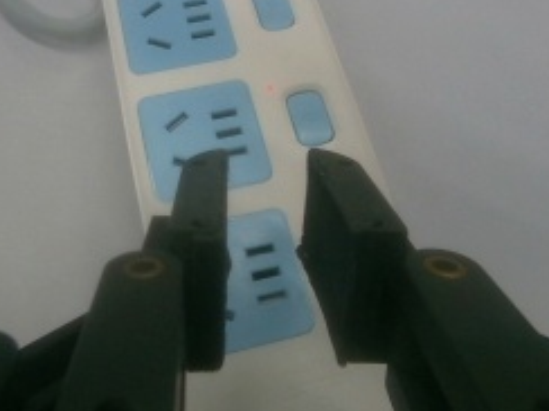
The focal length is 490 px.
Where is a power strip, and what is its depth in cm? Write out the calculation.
Position in the image: (230, 72)
Opposite edges: (134, 166), (357, 111)
Apparent size = sqrt((357 - 134)^2 + (166 - 111)^2) = 230 px
Actual size ≈ 6.9 cm
Distance = focal length * actual size / apparent size = 490 * 6.9 / 230 = 14.7 cm
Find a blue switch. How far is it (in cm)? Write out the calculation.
Position in the image: (313, 126)
Opposite edges: (292, 124), (326, 113)
Apparent size = sqrt((326 - 292)^2 + (124 - 113)^2) = 36 px
Actual size ≈ 1.1 cm
Distance = focal length * actual size / apparent size = 490 * 1.1 / 36 = 15.0 cm
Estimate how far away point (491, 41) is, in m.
0.196
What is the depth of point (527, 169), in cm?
17.6
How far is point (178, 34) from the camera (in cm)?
15.7
